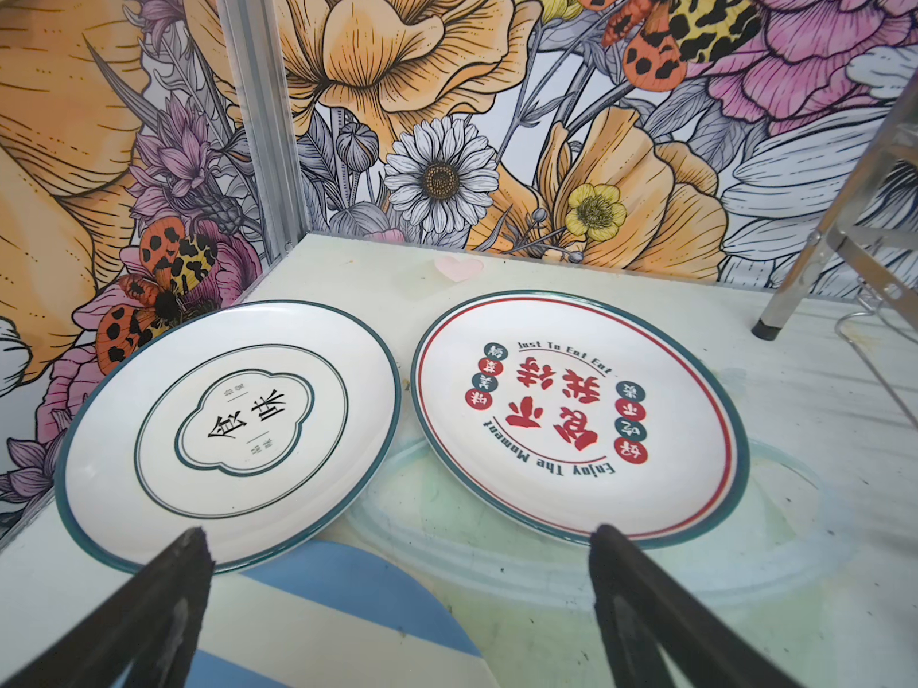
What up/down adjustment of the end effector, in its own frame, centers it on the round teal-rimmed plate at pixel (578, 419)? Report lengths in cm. 7.2 cm down
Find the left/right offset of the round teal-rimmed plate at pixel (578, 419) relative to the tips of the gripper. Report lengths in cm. 11.3 cm to the right
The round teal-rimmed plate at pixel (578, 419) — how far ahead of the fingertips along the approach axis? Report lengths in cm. 13.8 cm
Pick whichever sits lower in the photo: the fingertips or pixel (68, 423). the fingertips
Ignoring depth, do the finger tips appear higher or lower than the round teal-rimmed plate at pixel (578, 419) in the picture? lower
